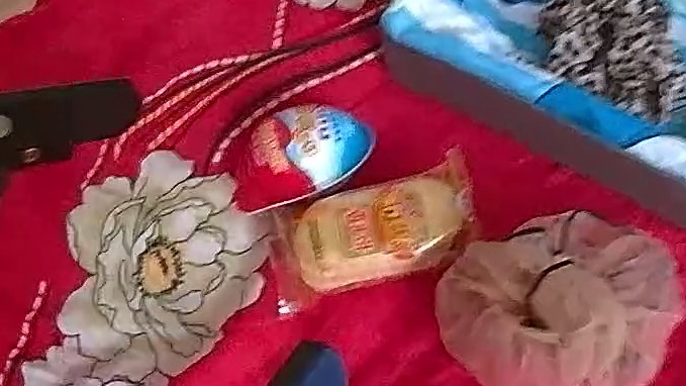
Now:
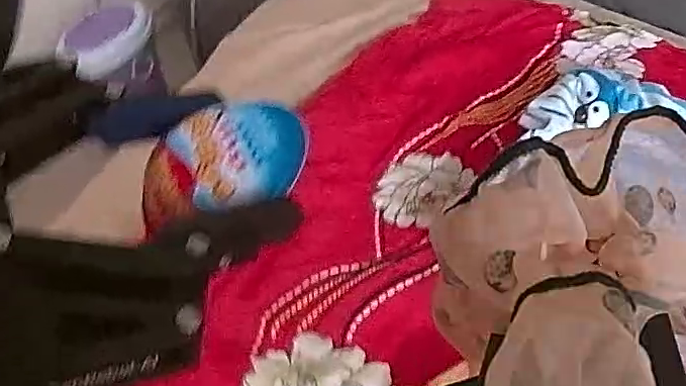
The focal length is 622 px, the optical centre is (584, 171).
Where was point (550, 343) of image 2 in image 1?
moved
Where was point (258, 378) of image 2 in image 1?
[86, 215]
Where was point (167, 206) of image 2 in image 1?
moved
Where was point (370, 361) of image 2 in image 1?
[240, 197]
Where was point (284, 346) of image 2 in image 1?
[128, 169]
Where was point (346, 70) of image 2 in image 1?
out of view
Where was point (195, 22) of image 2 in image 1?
out of view
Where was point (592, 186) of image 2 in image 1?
moved
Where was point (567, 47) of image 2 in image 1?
out of view
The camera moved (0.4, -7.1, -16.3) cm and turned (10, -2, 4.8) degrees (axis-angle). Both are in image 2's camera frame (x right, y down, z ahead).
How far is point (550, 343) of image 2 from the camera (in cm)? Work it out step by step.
In image 1: it moved, so can't triangulate
Depth by eye ~ 8.5 cm
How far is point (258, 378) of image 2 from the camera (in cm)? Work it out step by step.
In image 1: (86, 215)
Lens distortion: too large to triangulate
Depth by eye ~ 41.0 cm
